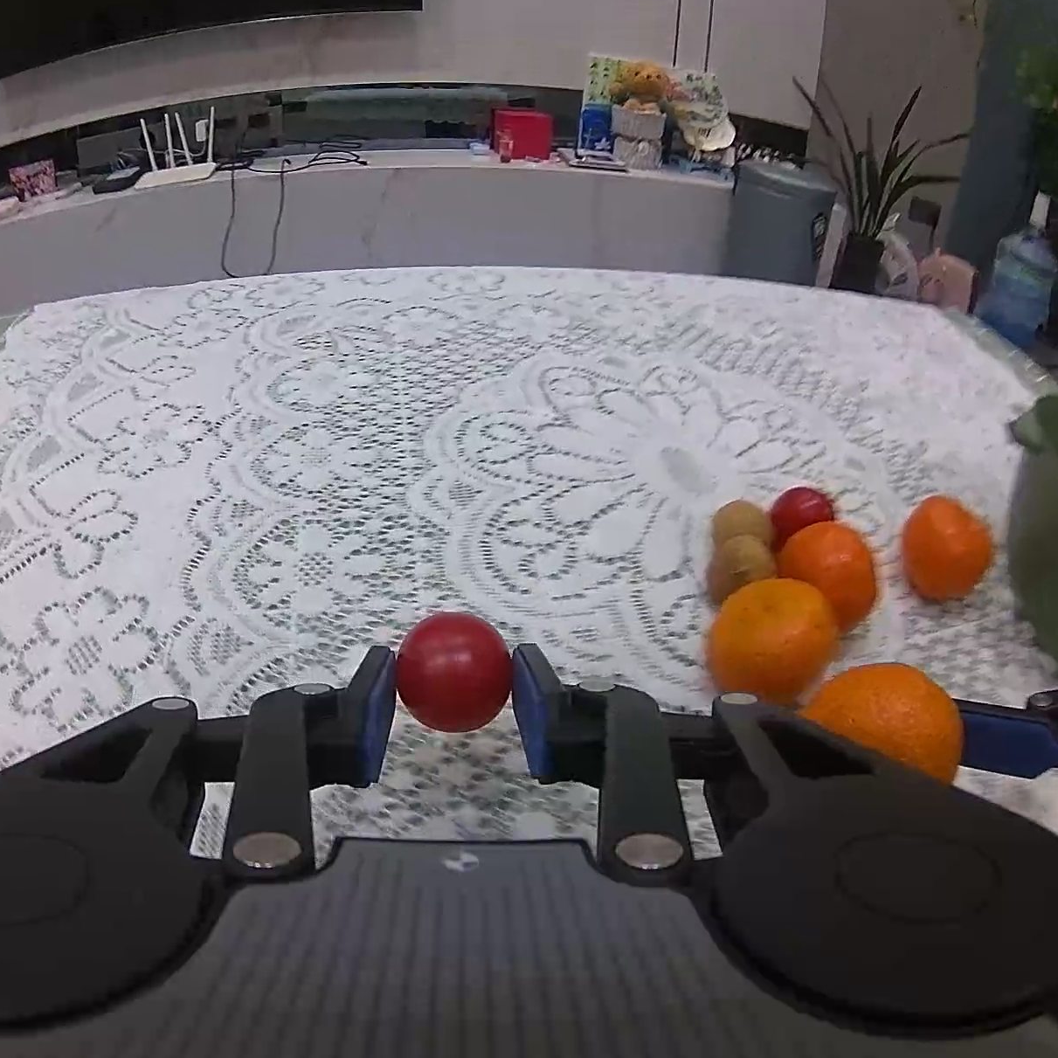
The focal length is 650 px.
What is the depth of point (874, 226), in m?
1.584
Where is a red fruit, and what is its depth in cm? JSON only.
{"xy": [454, 661], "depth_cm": 14.3}
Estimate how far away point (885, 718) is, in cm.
12.7
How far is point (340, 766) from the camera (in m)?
0.101
